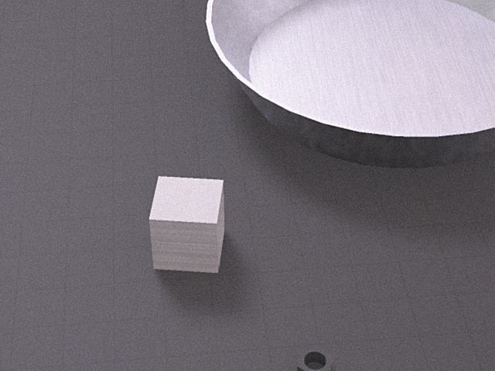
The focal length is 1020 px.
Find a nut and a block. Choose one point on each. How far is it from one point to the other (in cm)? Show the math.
Nut: pixel (315, 357), depth ≈ 49.7 cm
Block: pixel (187, 224), depth ≈ 51.9 cm
Difference in the image plane ≈ 9.0 cm
Depth difference = 51.9 - 49.7 = 2.2 cm
Straight-line distance = √(difference in the image plane² + depth difference²) = √(9.0² + 2.2²) = 9.3 cm
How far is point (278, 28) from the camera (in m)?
0.703
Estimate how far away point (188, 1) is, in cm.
73.5
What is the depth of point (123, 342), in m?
0.508
